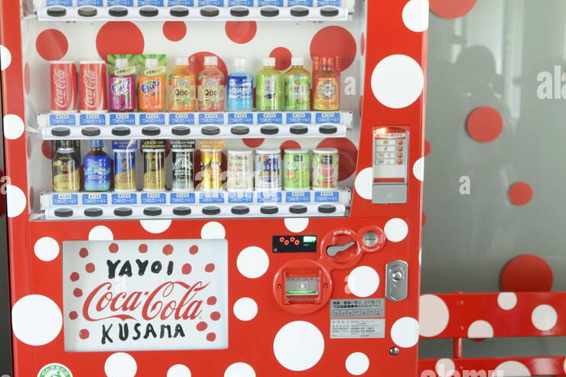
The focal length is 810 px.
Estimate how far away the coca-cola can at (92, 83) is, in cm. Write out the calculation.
Endpoints: (92, 61), (92, 111)
Actual size: about 15.8 cm
Size in the image = 111 - 61 = 50 px
Distance = focal length * actual size / size in the image = 810 * 15.8 / 50 = 256.0 cm
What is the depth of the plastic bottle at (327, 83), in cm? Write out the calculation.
Endpoints: (326, 56), (325, 111)
Actual size: about 17.9 cm
Size in the image = sqrt((326 - 325)^2 + (111 - 56)^2) = 55 px
Distance = focal length * actual size / size in the image = 810 * 17.9 / 55 = 263.6 cm
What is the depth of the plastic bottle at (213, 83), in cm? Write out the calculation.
Endpoints: (211, 55), (211, 112)
Actual size: about 18.4 cm
Size in the image = 112 - 55 = 57 px
Distance = focal length * actual size / size in the image = 810 * 18.4 / 57 = 261.5 cm
